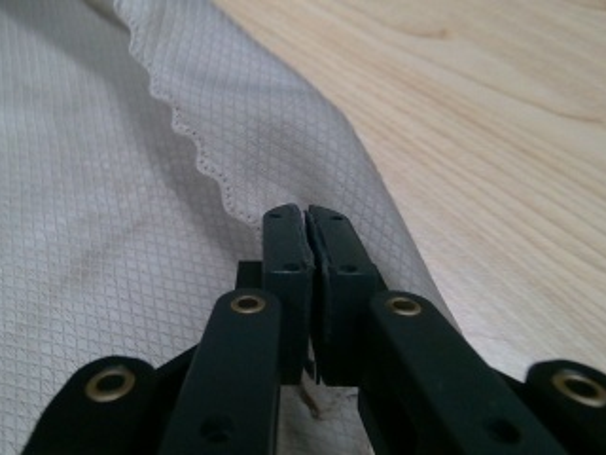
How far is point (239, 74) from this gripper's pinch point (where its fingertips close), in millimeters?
52

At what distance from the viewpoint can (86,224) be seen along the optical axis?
4.78 inches

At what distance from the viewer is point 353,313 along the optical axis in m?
0.076

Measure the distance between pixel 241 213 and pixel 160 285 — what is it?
3.4 centimetres

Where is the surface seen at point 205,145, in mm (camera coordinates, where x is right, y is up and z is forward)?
(-27, 22, 110)

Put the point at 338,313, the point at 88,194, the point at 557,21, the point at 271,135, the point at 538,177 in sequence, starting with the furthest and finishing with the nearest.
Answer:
1. the point at 557,21
2. the point at 538,177
3. the point at 88,194
4. the point at 271,135
5. the point at 338,313

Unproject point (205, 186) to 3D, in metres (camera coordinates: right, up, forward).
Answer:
(-0.032, 0.013, 0.131)

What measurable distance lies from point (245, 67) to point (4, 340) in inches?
3.99

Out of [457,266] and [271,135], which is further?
[457,266]

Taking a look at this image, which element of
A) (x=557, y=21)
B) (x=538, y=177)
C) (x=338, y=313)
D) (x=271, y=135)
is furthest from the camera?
(x=557, y=21)

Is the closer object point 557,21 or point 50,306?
point 50,306

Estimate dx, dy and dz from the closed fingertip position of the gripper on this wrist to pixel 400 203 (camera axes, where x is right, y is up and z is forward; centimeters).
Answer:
(3.2, 1.4, 2.5)

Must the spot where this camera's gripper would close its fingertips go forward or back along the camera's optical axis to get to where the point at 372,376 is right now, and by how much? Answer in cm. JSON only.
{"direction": "back", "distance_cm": 4.2}

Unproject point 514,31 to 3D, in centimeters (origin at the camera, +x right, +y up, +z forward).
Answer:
(8.6, 8.1, 17.6)

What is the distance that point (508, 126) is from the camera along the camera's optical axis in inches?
6.12

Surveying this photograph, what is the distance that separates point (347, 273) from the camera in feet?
0.246

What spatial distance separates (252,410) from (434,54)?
158 millimetres

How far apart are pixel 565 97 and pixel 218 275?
0.146 metres

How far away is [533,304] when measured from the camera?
0.426ft

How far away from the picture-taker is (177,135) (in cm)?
13.7

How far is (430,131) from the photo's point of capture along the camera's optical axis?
15.1 cm

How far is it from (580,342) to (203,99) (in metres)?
0.129

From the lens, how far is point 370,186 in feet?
0.331

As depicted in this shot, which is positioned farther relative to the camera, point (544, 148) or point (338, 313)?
point (544, 148)

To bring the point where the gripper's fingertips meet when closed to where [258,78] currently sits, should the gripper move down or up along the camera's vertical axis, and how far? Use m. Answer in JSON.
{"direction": "up", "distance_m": 0.048}

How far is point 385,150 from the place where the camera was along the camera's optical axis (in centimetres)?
14.5

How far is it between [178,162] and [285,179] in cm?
4.9
